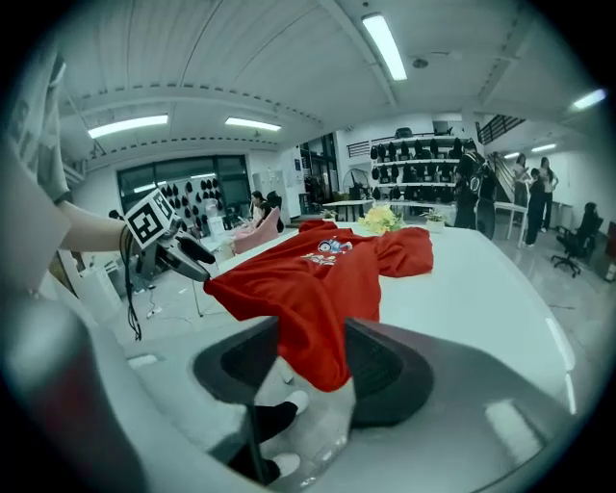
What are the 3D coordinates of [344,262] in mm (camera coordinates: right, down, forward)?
(72, 31, 276)

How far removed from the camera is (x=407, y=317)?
0.168 m

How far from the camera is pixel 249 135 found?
3.304 metres

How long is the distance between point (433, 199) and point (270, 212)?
294.3 cm

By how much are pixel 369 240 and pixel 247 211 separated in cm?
467.6

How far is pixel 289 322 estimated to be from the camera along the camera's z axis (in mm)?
150

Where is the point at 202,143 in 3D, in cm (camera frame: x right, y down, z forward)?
(-268.4, -264.2, 279.0)

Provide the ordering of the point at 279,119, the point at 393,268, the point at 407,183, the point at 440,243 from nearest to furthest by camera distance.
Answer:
the point at 393,268, the point at 440,243, the point at 407,183, the point at 279,119

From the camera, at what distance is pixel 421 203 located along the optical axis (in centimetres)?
225.0

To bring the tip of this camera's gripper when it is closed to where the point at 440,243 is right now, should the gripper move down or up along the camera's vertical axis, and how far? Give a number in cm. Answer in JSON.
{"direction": "up", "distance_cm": 6.3}

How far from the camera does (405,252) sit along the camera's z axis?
29.2 cm

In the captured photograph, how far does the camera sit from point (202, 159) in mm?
3188

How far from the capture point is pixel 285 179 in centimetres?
472.5

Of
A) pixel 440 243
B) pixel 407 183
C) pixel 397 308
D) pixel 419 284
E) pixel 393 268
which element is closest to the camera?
pixel 397 308

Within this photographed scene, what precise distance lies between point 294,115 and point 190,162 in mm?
2964

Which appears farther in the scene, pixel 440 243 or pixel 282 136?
pixel 282 136

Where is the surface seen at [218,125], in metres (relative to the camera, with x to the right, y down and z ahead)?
(-1.987, -2.704, 2.376)

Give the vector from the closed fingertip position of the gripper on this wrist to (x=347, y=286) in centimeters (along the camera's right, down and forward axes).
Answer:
(7.1, 1.0, 11.2)

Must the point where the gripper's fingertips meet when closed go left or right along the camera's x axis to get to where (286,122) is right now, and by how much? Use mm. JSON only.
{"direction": "left", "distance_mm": 504}

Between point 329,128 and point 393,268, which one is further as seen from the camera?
point 329,128

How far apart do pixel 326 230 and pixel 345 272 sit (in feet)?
0.835

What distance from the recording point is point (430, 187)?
2.124m

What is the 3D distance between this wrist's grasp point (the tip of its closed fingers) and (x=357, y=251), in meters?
0.232

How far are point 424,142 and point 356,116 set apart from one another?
186.5 cm

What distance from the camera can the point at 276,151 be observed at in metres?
4.573

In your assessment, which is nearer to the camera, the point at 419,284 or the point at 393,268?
the point at 419,284

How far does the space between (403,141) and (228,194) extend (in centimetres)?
455.3
